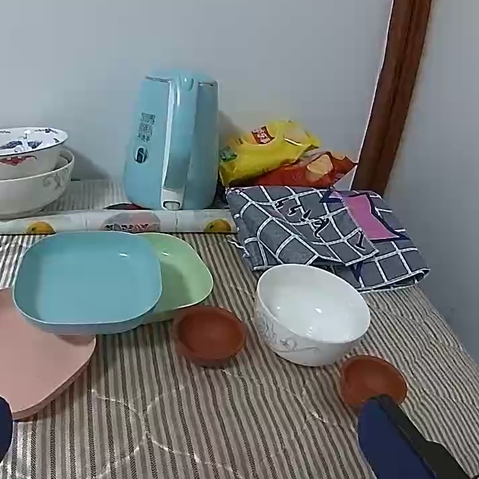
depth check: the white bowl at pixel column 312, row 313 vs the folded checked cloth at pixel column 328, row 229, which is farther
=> the folded checked cloth
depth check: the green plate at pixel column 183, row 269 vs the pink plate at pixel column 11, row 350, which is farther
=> the green plate
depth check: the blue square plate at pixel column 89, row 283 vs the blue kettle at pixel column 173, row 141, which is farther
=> the blue kettle
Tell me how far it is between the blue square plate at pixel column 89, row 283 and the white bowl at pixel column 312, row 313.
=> 24.0 cm
